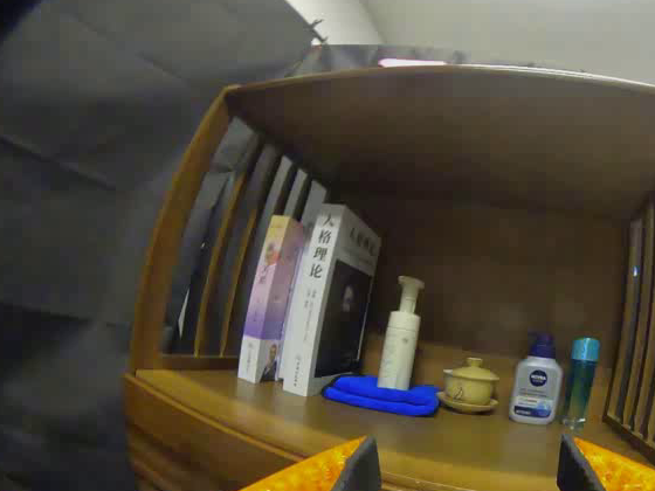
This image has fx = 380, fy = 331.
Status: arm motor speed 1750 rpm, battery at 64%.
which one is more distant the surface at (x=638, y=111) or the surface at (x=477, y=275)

The surface at (x=477, y=275), it's more distant.

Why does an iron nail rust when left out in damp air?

The iron reacts with oxygen and water to form iron oxide, which is rust.

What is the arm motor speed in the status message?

1750 rpm

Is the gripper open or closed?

It is open

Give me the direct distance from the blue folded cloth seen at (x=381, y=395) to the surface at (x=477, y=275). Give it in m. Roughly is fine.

Looks like 0.27 metres.

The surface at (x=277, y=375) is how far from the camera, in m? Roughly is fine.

That's 0.49 metres.

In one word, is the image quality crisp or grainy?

Grainy

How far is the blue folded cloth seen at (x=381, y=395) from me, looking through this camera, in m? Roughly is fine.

About 0.42 metres from the camera.

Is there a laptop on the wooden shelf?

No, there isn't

